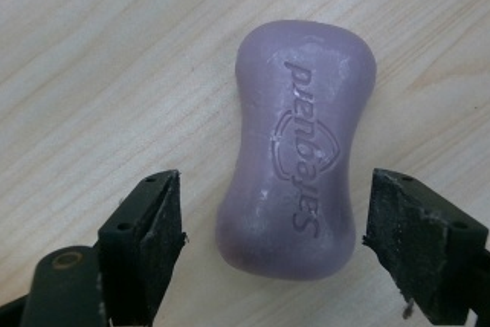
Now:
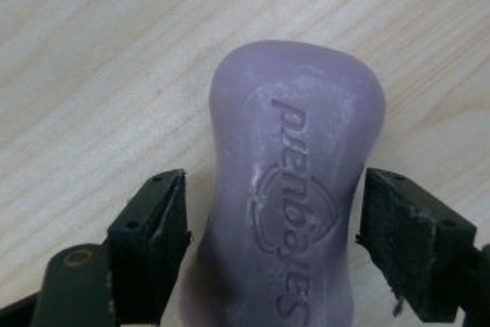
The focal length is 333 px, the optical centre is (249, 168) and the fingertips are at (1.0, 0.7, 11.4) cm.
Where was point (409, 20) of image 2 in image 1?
[398, 3]
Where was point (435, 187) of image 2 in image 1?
[424, 141]
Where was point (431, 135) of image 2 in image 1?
[419, 97]
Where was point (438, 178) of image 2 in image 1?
[427, 133]
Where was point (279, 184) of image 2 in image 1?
[292, 126]
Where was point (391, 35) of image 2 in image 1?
[383, 16]
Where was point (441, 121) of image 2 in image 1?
[428, 85]
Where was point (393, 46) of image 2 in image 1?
[384, 24]
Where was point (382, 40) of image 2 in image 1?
[375, 20]
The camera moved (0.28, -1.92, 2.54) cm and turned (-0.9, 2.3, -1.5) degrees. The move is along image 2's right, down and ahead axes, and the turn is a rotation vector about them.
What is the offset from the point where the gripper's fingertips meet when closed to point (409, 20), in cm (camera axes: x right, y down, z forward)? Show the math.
Same point in image 1: (398, 3)
Lens distortion: small
Corrected for the turn = (398, 3) rotated by (0.9, -2.3, 1.5) degrees = (388, 3)
Parallax in x = 388 − 409 = -21 px
Pixels from centre = 388 − 249 = 139 px
Depth = (focal length × move right − pixels from centre × move ahead) / parallax = (333 × 0.28 − 139 × 2.54) / (-21) = (93.24 − 353.06) / (-21) = -259.82 / (-21) = 12.4 cm
Right of the camera ≈ 6.1 cm
Down from the camera ≈ -5.6 cm
From the fingertips = (right, down, depth) − fingertips = (6.1, -5.6, 12.4) − (1.0, 0.7, 11.4) = (5.1, -6.3, 1.0) cm
Between the fingers? no
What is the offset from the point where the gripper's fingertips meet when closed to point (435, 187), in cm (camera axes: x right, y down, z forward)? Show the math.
Same point in image 1: (424, 141)
Lens distortion: small
Corrected for the turn = (424, 141) rotated by (0.9, -2.3, 1.5) degrees = (408, 141)
Parallax in y = 141 − 187 = -46 px
Pixels from centre = 141 − 168 = -27 px
Depth = (focal length × move down − pixels from centre × move ahead) / parallax = (333 × (-1.92) − (-27) × 2.54) / (-46) = (-639.36 − (-68.58)) / (-46) = -570.78 / (-46) = 12.4 cm
Right of the camera = (x − centre x) × depth / focal length = (435 − 249) × 12.4 / 333 = 6.9 cm
Down from the camera = (y − centre y) × depth / focal length = (187 − 168) × 12.4 / 333 = 0.7 cm
From the fingertips = (right, down, depth) − fingertips = (6.9, 0.7, 12.4) − (1.0, 0.7, 11.4) = (5.9, 0.0, 1.0) cm
Between the fingers? no
